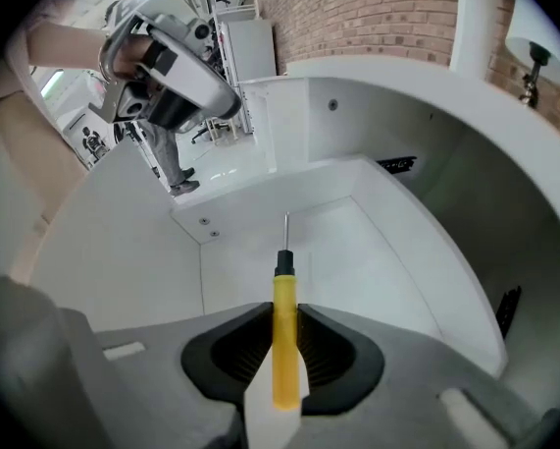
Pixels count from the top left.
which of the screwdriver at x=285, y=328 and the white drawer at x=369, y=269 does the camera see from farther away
Farther: the white drawer
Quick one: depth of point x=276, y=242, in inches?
That's 8.5 inches.
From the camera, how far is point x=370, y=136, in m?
I'd say 0.188 meters.
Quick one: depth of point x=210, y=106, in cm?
About 9.6 centimeters from the camera.
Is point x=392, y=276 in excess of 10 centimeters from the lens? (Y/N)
Y
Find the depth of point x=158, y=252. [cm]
Its depth is about 13.9 centimeters.
